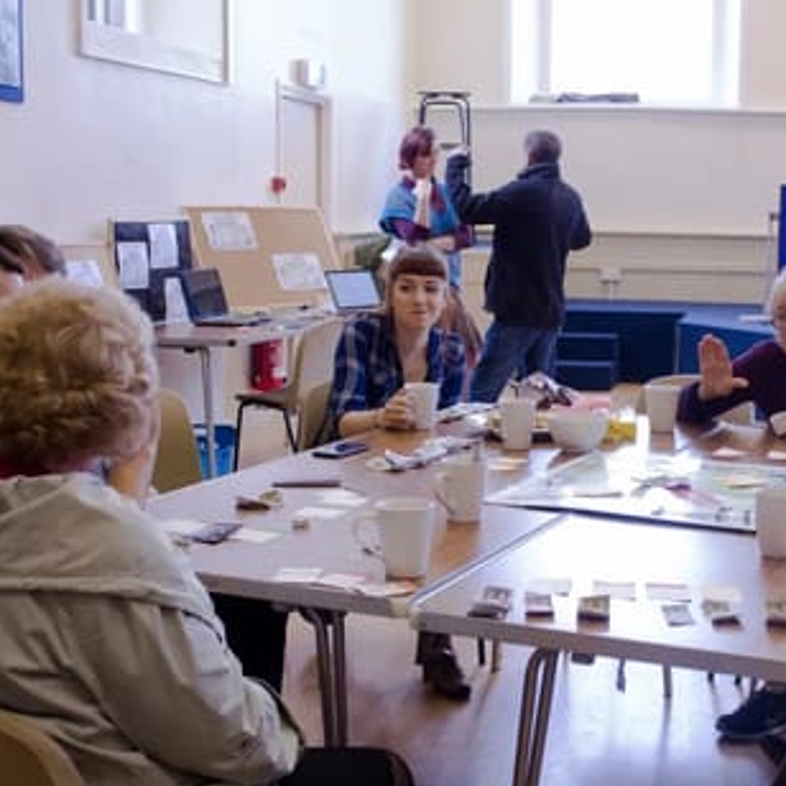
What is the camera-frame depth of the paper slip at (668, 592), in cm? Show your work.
Edge pixels: (644, 591), (691, 591)
Physical size across the view ≈ 6.2 cm
Apparent size = 691 - 644 = 47 px
Focal length ≈ 1290 px
Distance from the camera = focal length × physical size / apparent size = 1290 × 6.2 / 47 = 170.2 cm
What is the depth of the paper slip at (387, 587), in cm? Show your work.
Edge pixels: (357, 588), (417, 589)
Physical size across the view ≈ 7.9 cm
Apparent size = √((417 - 357)² + (589 - 588)²) = 60 px
Distance from the camera = focal length × physical size / apparent size = 1290 × 7.9 / 60 = 169.8 cm
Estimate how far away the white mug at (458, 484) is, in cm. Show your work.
Edge pixels: (461, 454), (461, 523)
Physical size across the view ≈ 11.1 cm
Apparent size = 523 - 454 = 69 px
Distance from the camera = focal length × physical size / apparent size = 1290 × 11.1 / 69 = 207.5 cm
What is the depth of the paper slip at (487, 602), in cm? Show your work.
Edge pixels: (469, 607), (511, 607)
Physical size across the view ≈ 5.3 cm
Apparent size = 511 - 469 = 42 px
Distance from the camera = focal length × physical size / apparent size = 1290 × 5.3 / 42 = 162.8 cm
